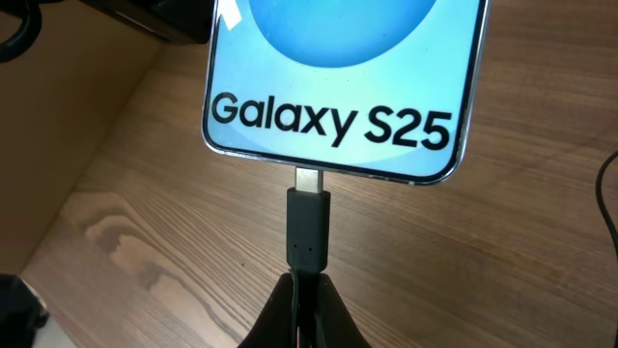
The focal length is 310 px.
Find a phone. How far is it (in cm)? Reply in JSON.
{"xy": [342, 75], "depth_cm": 8.0}
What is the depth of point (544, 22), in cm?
42.3
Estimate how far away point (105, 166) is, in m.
0.66
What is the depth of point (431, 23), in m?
0.07
